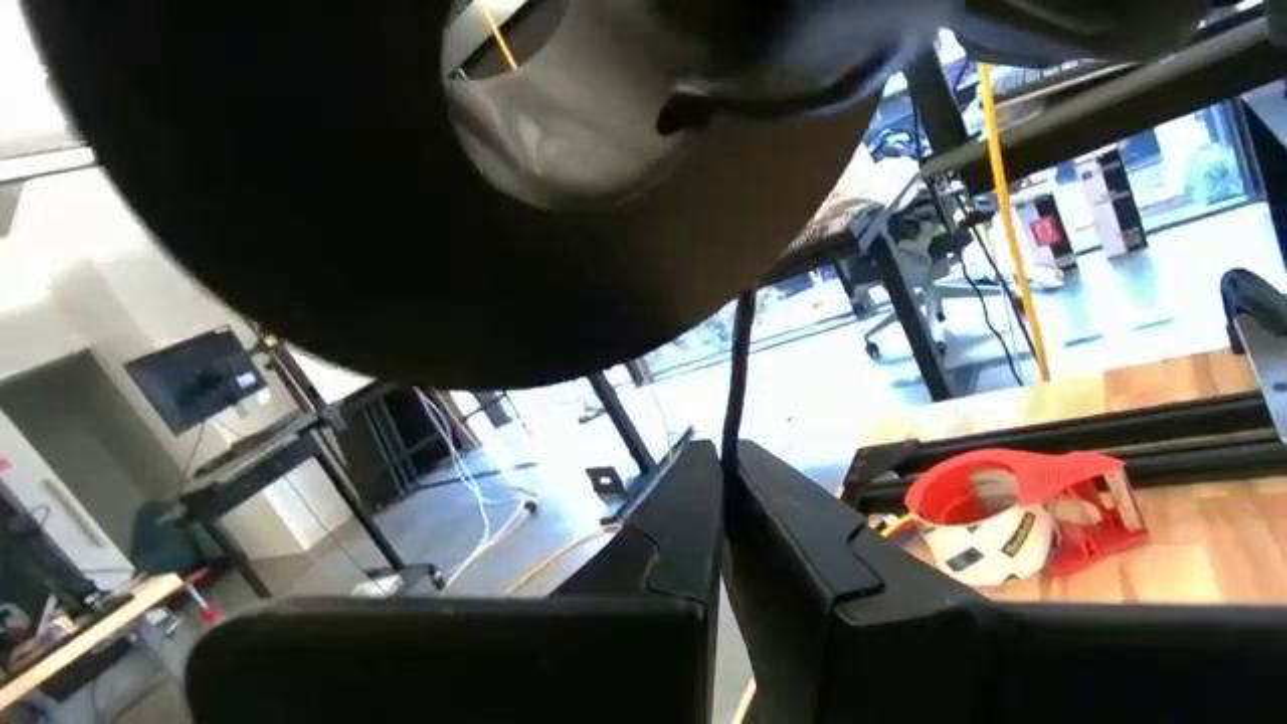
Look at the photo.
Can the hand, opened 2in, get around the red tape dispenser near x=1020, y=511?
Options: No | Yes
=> No
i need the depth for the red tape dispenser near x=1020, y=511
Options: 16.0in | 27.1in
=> 16.0in
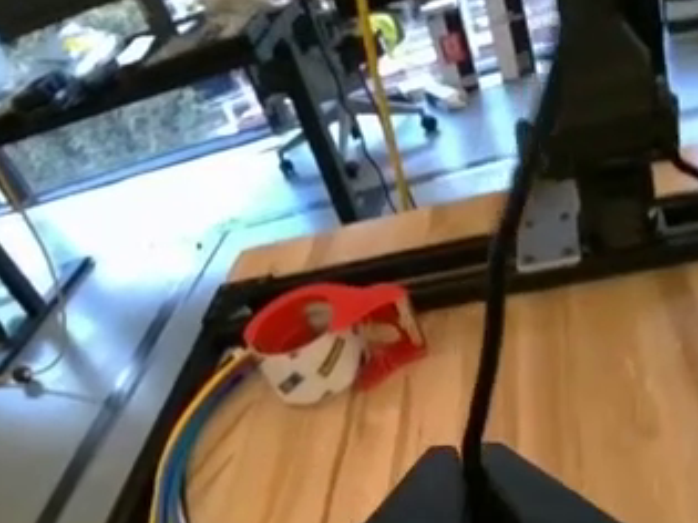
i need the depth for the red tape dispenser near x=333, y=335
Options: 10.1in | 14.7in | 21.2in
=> 21.2in
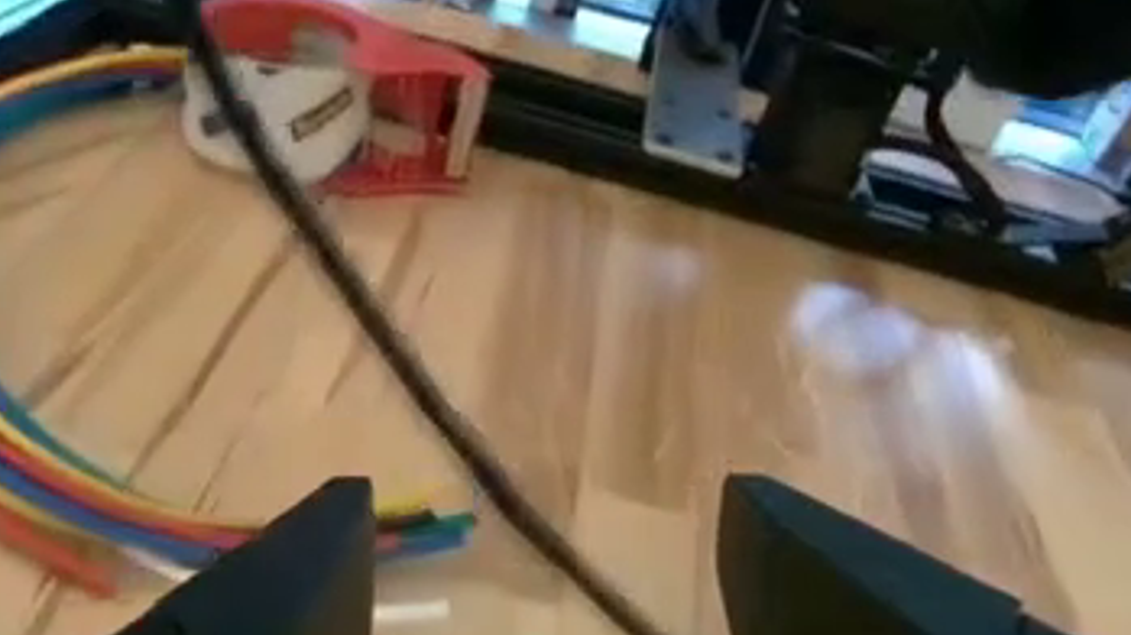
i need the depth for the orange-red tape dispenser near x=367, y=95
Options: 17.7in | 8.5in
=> 17.7in
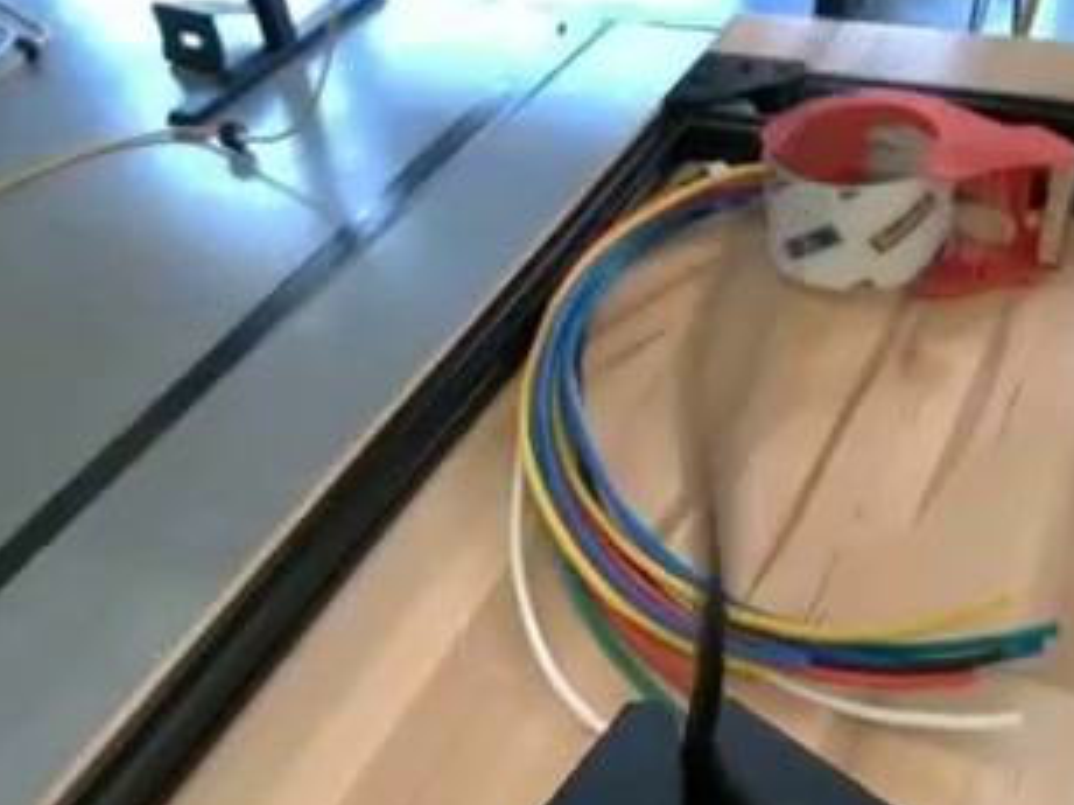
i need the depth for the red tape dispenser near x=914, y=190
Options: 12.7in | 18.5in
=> 18.5in
